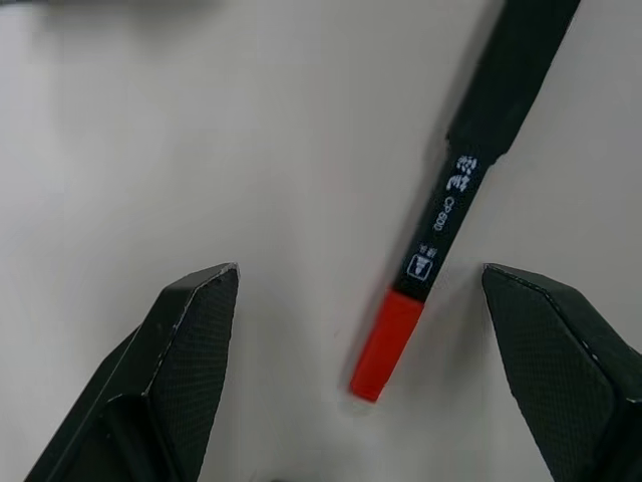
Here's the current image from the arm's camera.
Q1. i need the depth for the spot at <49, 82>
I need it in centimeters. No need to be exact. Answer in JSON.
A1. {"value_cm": 11}

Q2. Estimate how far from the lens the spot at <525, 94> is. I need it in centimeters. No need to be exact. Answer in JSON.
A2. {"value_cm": 8}

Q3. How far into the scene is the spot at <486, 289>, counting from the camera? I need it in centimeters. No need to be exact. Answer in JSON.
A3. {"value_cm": 10}

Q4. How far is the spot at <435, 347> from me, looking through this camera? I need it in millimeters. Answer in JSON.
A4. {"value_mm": 104}

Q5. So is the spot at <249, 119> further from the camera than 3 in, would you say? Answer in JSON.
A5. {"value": true}

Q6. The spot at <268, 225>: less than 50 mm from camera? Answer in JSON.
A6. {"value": false}

